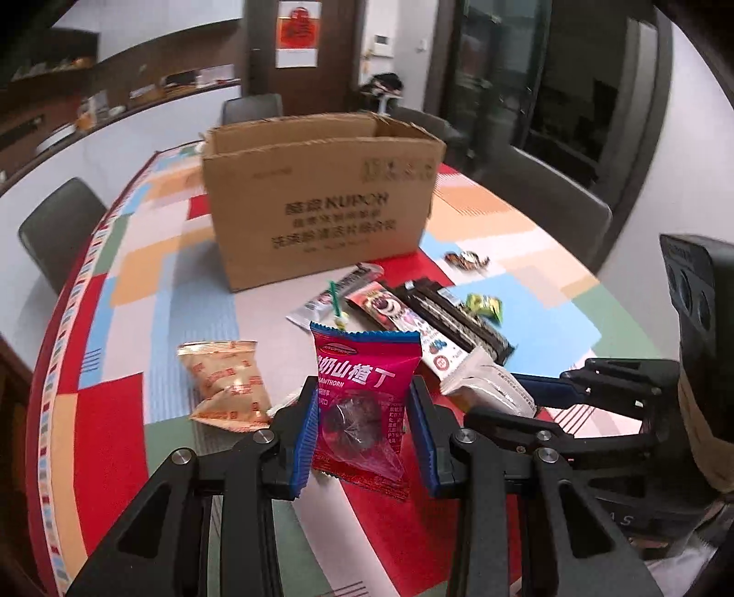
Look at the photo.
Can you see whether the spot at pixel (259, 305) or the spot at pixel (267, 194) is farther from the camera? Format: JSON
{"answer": "spot at pixel (259, 305)"}
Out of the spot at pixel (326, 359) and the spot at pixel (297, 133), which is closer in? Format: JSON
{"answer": "spot at pixel (326, 359)"}
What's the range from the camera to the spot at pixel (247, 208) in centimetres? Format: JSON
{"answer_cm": 21.3}
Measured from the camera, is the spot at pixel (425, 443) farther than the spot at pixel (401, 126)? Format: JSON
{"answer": false}
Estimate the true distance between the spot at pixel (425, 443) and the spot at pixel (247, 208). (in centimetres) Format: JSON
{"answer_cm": 21.9}
